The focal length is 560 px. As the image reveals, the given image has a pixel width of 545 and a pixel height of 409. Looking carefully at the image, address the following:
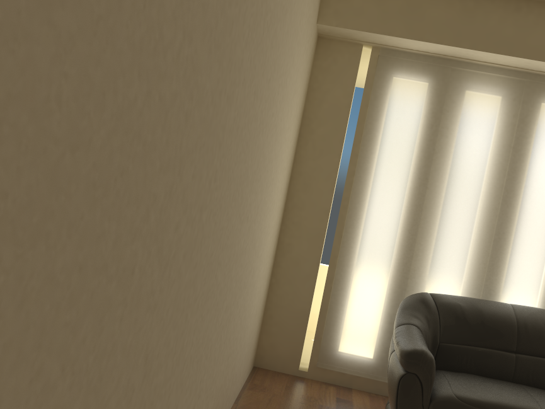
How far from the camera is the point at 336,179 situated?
4269 mm

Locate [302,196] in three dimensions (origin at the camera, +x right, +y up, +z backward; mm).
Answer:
(229, 63, -4302)

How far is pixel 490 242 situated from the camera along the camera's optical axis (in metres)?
4.11

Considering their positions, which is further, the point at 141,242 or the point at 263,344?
the point at 263,344

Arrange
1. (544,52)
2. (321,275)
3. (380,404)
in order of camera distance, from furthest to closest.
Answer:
(321,275)
(380,404)
(544,52)

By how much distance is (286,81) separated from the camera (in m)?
3.06

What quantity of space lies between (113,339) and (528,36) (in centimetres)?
364

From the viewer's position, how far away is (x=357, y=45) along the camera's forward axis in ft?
13.9

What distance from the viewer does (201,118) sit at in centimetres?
156

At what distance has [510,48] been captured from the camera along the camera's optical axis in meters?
3.82

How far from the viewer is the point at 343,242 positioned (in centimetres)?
425

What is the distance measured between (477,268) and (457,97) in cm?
128

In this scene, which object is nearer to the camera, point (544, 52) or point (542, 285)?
point (544, 52)

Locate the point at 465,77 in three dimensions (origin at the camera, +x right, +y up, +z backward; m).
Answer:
(1.44, 0.95, -4.13)

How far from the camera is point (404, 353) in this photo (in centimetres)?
320

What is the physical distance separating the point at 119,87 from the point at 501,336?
3.43 meters

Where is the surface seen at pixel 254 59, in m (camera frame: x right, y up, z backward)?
(-0.07, 0.55, -2.11)

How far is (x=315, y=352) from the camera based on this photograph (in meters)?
4.29

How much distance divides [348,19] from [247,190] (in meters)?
2.01

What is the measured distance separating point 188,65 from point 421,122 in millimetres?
3122

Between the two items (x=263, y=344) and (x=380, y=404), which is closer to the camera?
(x=380, y=404)

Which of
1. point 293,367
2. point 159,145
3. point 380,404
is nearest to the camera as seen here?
point 159,145

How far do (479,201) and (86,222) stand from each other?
3651 millimetres
